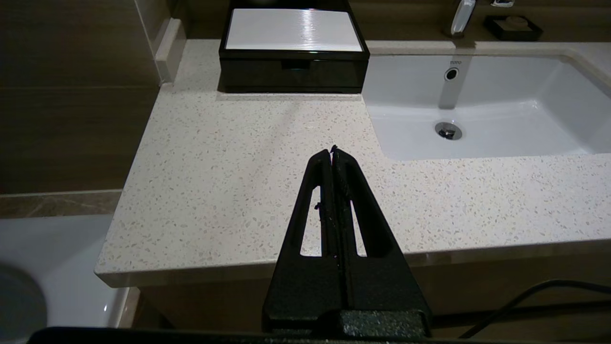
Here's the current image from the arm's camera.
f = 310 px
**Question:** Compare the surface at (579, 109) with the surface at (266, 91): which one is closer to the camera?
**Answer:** The surface at (266, 91)

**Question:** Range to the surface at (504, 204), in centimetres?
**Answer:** Roughly 35.7 cm

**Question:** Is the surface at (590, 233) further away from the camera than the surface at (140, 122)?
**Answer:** No

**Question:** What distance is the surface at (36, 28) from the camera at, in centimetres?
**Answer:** Roughly 40.1 cm

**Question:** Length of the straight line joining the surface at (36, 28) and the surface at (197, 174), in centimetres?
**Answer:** Roughly 29.4 cm

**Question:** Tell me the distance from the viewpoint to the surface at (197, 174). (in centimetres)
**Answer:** Roughly 36.8 cm

